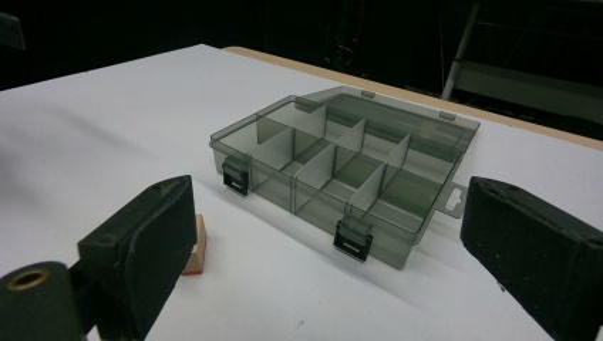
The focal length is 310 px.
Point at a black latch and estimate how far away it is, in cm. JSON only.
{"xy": [353, 242], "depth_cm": 22.4}
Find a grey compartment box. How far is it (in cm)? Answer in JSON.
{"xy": [346, 152], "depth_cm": 27.8}
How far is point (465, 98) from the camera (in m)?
1.731
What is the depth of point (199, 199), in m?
0.276
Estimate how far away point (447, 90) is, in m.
1.557
